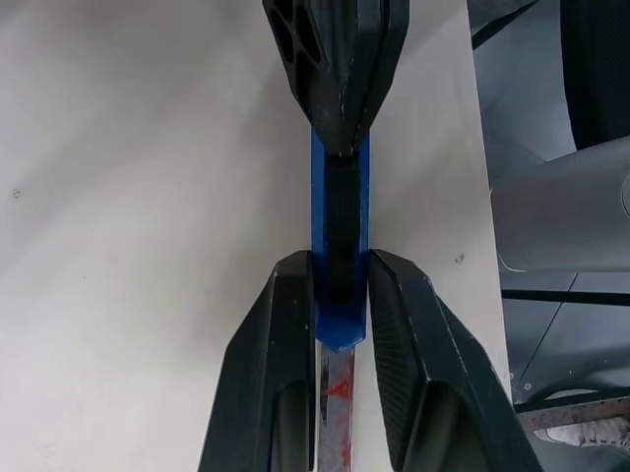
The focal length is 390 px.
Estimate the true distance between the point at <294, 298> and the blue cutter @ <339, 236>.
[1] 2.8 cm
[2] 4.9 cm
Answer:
1
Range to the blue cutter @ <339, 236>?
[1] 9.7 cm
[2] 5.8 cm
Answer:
1
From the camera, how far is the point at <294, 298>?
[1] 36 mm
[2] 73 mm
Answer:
2
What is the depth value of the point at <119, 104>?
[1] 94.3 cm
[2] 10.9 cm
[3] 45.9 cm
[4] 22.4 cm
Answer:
2
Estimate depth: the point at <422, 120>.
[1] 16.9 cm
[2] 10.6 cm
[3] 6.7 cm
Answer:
2
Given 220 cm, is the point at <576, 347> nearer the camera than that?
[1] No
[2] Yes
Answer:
2
